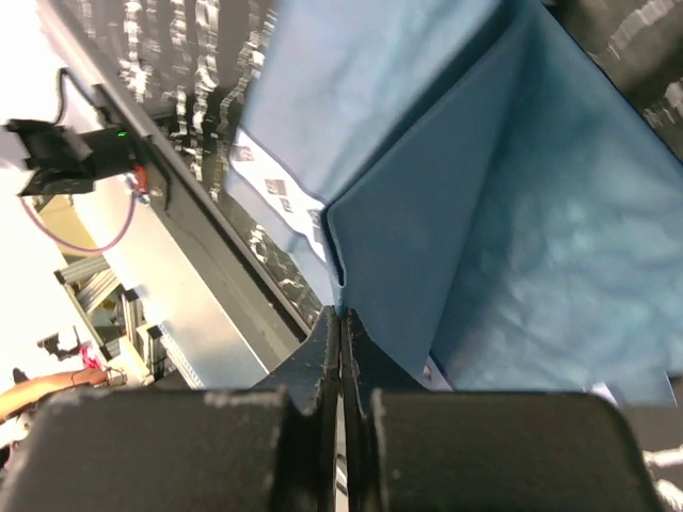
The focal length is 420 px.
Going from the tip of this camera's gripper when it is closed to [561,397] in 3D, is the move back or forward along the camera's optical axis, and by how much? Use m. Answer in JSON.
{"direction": "back", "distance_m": 0.116}

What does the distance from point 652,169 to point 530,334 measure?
116 mm

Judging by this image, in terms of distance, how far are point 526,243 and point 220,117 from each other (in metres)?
0.310

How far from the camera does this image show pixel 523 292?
0.248m

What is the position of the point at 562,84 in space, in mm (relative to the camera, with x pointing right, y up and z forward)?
(99, 81, 189)

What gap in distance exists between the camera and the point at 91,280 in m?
2.462

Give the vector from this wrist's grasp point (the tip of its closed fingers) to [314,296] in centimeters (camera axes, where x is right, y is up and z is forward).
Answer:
(-2.9, -1.6, 26.7)

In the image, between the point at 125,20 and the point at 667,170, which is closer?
the point at 667,170

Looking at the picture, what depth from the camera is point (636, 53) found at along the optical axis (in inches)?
6.59

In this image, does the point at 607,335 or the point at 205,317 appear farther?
the point at 205,317

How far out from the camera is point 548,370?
257 millimetres

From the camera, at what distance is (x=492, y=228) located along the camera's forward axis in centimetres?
24.5

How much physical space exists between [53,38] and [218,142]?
0.470 meters

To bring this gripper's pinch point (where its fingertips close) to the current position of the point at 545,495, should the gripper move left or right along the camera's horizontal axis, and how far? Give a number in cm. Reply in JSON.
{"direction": "right", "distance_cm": 1.6}

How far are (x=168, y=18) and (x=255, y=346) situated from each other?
39.1cm

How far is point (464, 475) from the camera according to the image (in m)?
0.030

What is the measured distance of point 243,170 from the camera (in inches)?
14.68

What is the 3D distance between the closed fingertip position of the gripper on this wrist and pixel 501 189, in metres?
0.134

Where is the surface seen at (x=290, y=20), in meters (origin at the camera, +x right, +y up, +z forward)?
(-0.038, 0.168, 0.290)

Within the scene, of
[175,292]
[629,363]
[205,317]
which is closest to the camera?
[629,363]

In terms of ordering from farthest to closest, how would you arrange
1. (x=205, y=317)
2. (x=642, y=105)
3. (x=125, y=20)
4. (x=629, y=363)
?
(x=205, y=317) → (x=125, y=20) → (x=629, y=363) → (x=642, y=105)

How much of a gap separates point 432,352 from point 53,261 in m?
2.612

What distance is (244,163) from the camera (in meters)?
0.367

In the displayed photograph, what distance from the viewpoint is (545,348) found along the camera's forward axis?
0.826 ft

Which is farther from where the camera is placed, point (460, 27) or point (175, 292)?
point (175, 292)

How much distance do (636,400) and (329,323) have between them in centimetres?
20.1

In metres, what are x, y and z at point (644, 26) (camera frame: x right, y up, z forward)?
(0.117, 0.092, 0.163)
